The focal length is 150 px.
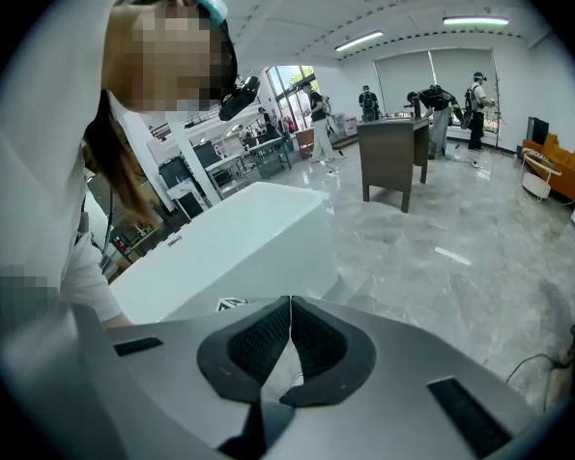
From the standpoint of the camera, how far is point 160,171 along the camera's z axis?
7.505ft

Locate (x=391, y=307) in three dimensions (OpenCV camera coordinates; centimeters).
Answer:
(55.0, 41.8, 62.3)

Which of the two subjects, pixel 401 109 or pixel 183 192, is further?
pixel 401 109

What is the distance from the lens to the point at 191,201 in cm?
228.6

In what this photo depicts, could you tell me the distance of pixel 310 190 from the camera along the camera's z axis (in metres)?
0.651

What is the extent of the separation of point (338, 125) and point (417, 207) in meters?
4.862

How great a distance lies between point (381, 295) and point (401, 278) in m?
0.170

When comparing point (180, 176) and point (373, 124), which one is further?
point (180, 176)

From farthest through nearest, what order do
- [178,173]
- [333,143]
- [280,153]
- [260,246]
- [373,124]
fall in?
1. [333,143]
2. [280,153]
3. [178,173]
4. [373,124]
5. [260,246]

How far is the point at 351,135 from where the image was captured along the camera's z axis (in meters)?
4.261

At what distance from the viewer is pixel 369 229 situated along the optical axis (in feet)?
3.625

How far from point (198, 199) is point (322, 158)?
9.451ft

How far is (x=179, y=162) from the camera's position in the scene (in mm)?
2419

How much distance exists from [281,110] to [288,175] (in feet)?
12.404

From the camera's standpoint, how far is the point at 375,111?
2.977 meters

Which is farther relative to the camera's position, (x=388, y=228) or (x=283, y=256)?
(x=388, y=228)

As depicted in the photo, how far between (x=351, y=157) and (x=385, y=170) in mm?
2166

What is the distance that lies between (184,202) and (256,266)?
2.513m

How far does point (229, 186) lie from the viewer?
2972 millimetres

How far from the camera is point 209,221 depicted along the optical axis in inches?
33.26

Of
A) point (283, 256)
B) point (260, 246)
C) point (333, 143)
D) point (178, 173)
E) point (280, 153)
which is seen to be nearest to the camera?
point (260, 246)

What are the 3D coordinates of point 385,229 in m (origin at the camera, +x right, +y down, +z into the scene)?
(0.787, 0.000, 1.045)

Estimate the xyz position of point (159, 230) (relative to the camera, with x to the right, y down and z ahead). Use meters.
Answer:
(-2.643, 0.028, 2.474)
